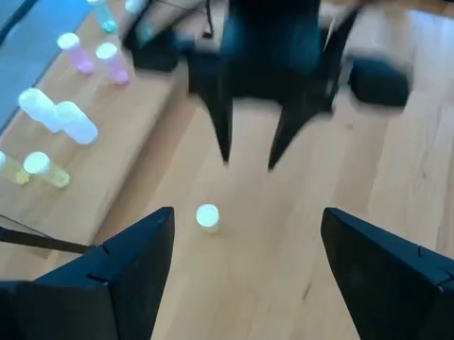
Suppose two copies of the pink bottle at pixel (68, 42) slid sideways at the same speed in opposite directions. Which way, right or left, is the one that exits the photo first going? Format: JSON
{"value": "left"}
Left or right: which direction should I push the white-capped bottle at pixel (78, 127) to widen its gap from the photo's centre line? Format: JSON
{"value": "left"}
